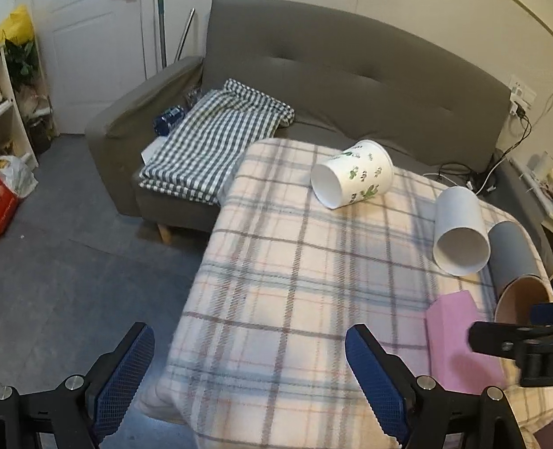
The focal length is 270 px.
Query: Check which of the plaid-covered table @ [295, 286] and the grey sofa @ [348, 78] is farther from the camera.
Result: The grey sofa
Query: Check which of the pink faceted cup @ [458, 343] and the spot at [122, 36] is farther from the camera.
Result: The spot at [122, 36]
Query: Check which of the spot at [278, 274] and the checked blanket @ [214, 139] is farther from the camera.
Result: The checked blanket @ [214, 139]
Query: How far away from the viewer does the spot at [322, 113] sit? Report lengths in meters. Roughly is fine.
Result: About 0.90 m
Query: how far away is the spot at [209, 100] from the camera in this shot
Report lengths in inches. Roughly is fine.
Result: About 30 in
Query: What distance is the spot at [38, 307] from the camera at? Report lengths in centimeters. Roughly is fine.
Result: About 60 cm
